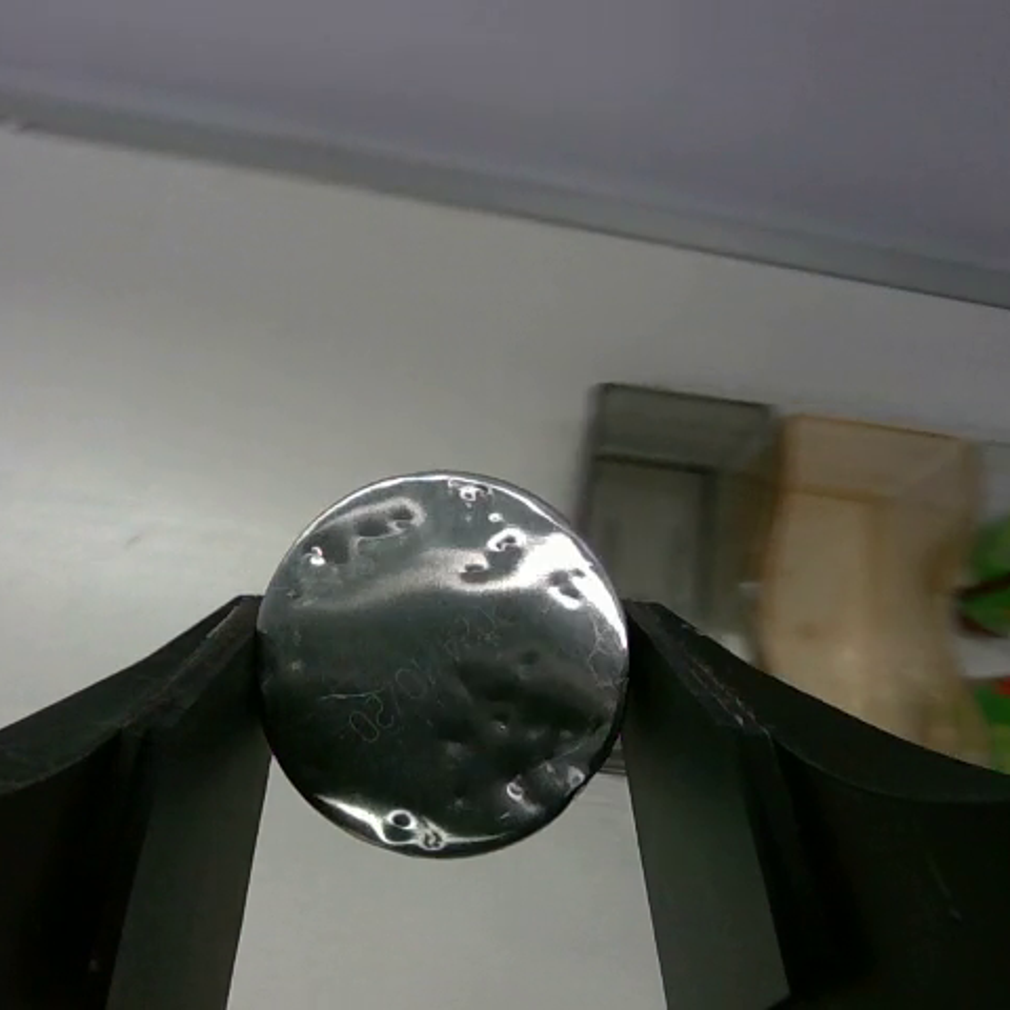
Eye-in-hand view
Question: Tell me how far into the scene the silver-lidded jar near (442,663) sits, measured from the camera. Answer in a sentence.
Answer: The camera is separated from the silver-lidded jar near (442,663) by 12.0 cm.

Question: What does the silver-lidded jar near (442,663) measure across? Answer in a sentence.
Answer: Side to side, the width of the silver-lidded jar near (442,663) is about 5.5 cm.

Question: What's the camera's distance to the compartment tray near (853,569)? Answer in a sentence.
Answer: Seen from the camera, the compartment tray near (853,569) lies at a depth of 39.5 cm.

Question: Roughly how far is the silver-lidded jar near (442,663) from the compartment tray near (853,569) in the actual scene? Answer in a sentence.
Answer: Taking depth into account, the silver-lidded jar near (442,663) and the compartment tray near (853,569) are 33.7 cm apart.

